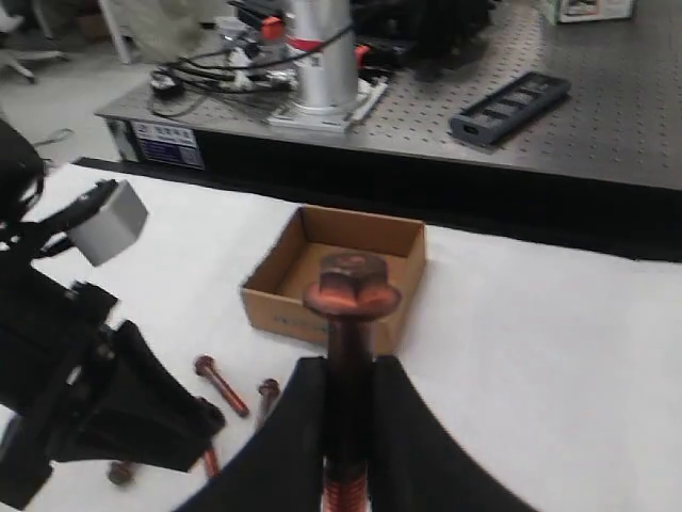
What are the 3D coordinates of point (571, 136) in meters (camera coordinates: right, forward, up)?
(0.293, 0.683, 0.126)

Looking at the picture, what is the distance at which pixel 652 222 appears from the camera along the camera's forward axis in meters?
0.595

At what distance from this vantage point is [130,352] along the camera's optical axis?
259 millimetres

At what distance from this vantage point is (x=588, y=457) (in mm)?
389

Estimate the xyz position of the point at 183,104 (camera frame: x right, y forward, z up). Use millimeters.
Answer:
(-265, 850, 210)

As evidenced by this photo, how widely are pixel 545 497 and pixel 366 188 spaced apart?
17.90 inches

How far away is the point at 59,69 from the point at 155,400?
3.452m

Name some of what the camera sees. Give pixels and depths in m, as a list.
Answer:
- cardboard box (279, 305): 0.488 m
- copper-coloured bolt (352, 293): 0.096 m

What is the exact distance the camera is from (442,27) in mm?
939

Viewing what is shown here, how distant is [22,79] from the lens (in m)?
3.057

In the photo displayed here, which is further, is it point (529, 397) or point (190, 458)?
point (529, 397)

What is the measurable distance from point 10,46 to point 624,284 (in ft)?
12.553

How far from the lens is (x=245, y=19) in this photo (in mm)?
910

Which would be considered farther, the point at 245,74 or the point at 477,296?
the point at 245,74

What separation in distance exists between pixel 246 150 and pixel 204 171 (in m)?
0.098

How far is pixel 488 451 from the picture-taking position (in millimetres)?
400

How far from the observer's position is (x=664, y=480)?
1.211 ft
